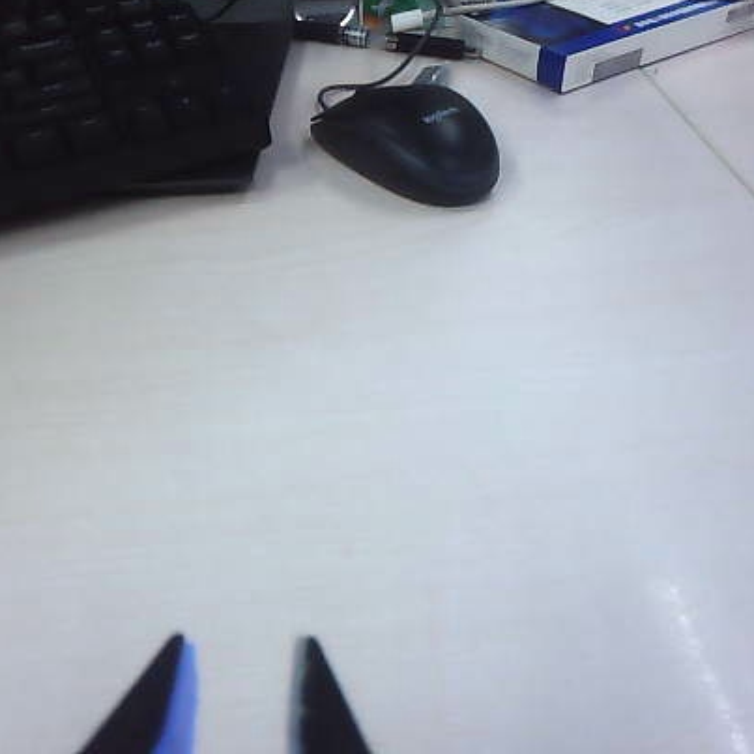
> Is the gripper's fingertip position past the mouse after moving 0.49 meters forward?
yes
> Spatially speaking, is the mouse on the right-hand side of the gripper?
yes
